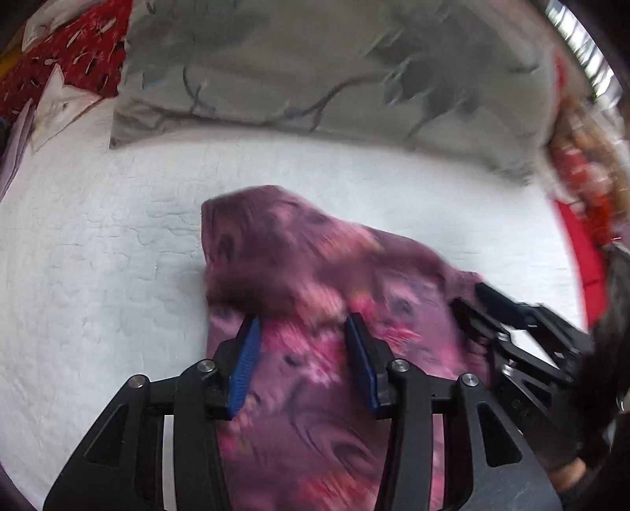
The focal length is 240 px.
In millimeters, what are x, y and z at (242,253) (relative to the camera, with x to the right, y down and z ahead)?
(-30, -2, 109)

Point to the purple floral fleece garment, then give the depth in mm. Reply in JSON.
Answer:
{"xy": [315, 283], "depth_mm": 104}

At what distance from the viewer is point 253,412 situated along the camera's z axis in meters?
0.080

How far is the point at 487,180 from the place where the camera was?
0.271m

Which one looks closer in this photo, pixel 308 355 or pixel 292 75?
pixel 308 355

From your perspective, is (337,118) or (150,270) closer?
(150,270)

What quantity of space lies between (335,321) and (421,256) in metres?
0.057

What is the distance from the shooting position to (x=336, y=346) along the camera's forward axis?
100 mm

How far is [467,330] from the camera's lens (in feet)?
0.343

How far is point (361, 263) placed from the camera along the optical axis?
110 millimetres

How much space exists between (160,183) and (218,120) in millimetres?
84

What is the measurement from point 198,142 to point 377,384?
23.7 cm

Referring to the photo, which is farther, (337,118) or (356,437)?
(337,118)

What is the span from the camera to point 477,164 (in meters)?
0.261

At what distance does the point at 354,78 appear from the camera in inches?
7.28

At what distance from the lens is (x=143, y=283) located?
0.453ft

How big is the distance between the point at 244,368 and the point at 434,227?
20.6 centimetres

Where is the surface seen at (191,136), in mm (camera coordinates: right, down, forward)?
(-114, -120, 200)
